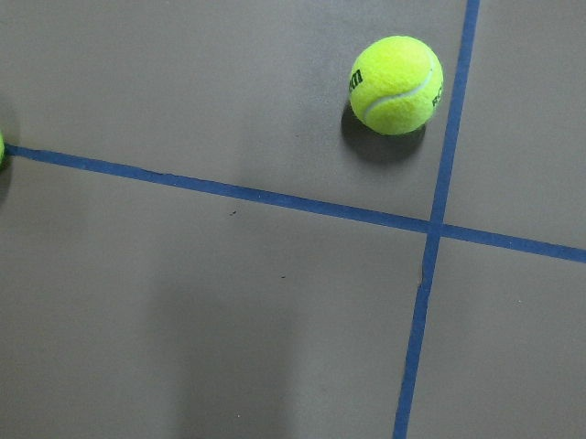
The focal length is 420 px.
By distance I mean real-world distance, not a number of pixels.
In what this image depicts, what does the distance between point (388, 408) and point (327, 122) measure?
22.9 centimetres

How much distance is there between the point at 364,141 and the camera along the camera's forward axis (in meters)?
0.341

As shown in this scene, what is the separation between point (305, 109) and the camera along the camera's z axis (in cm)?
34.5

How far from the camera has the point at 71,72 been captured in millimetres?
357

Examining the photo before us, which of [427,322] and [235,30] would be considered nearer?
[427,322]

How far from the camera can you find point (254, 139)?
1.132 ft

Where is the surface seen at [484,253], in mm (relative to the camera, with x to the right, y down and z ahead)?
(148, 28, 330)

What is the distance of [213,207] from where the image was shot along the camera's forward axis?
0.342 metres

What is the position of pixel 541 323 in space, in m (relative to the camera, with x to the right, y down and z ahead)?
(0.190, 0.081, 0.324)

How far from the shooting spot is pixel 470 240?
1.085 ft

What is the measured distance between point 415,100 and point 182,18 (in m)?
0.209

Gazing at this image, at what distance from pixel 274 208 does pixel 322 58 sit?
0.429 feet

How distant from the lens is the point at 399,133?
1.016 ft

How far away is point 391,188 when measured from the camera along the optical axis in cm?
33.7

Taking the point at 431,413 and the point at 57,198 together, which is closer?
the point at 431,413

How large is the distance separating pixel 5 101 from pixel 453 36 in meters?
0.377

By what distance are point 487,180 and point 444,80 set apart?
0.286 ft

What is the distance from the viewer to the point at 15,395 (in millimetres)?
338

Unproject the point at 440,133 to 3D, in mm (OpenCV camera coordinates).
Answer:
(117, -68, 337)

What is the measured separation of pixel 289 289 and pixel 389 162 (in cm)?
12.9
